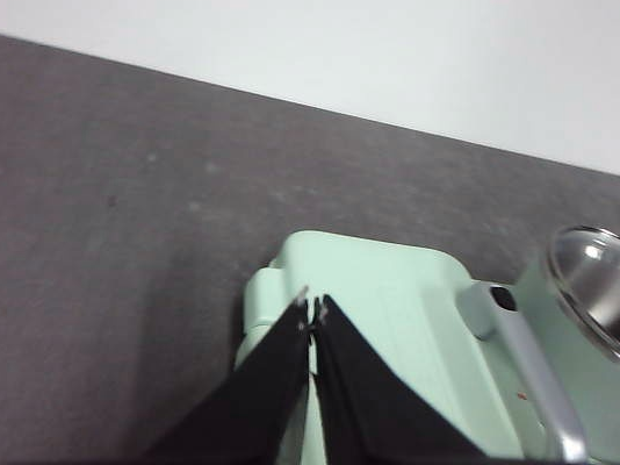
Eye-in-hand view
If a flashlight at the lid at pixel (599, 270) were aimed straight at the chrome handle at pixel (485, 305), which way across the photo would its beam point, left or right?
left
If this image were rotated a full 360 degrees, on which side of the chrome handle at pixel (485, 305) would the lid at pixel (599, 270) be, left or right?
right
